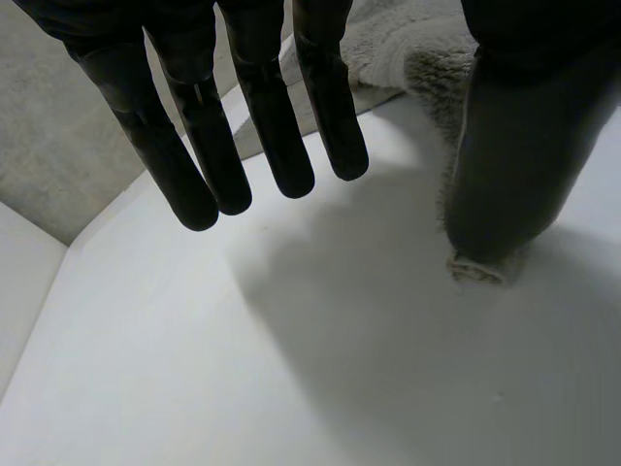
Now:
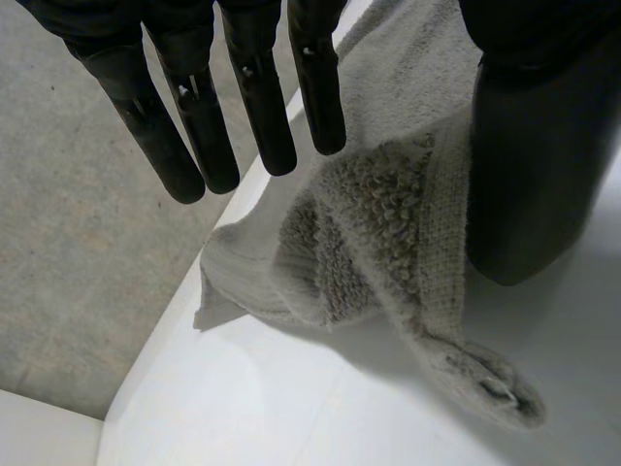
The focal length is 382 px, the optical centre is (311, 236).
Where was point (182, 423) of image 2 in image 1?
[152, 244]
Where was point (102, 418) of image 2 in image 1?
[67, 244]
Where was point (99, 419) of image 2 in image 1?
[64, 244]
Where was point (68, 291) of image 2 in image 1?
[59, 111]
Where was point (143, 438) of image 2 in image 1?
[108, 256]
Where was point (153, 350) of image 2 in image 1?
[132, 194]
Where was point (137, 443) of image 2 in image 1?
[101, 260]
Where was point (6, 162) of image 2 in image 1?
out of view
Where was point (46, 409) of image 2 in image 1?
[15, 217]
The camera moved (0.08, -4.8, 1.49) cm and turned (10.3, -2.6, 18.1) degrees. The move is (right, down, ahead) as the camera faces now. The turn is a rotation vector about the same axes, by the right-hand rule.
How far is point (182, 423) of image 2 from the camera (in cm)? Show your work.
Same point in image 1: (152, 244)
Lens distortion: small
Corrected for the turn = (152, 244) rotated by (-10.3, 2.6, -18.1) degrees = (188, 359)
Shift in y = 359 - 423 = -64 px
Pixels from centre = 359 - 236 = 123 px
Depth = (focal length * move down - pixels from centre * move ahead) / shift = (382 * (-4.8) - 123 * 1.49) / (-64) = (-1833.6 - 183.27) / (-64) = -2016.87 / (-64) = 31.5 cm
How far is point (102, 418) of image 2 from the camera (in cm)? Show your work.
Same point in image 1: (67, 244)
Lens distortion: small
Corrected for the turn = (67, 244) rotated by (-10.3, 2.6, -18.1) degrees = (107, 386)
Shift in y = 386 - 418 = -32 px
Pixels from centre = 386 - 236 = 150 px
Depth = (focal length * move down - pixels from centre * move ahead) / shift = (382 * (-4.8) - 150 * 1.49) / (-32) = (-1833.6 - 223.5) / (-32) = -2057.1 / (-32) = 64.3 cm
